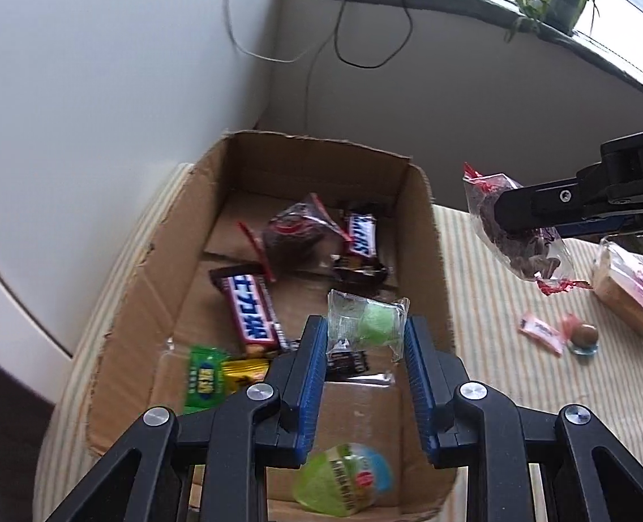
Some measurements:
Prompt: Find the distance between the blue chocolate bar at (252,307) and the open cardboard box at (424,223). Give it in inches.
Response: About 5.0 in

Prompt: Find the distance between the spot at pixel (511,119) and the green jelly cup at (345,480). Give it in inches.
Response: About 27.4 in

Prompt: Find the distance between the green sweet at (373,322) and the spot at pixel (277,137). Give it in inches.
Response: About 7.8 in

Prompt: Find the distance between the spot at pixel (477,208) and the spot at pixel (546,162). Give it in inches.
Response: About 26.9 in

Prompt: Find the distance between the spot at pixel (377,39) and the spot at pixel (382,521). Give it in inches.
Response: About 25.6 in

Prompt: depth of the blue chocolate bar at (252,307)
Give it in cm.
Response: About 20.8 cm

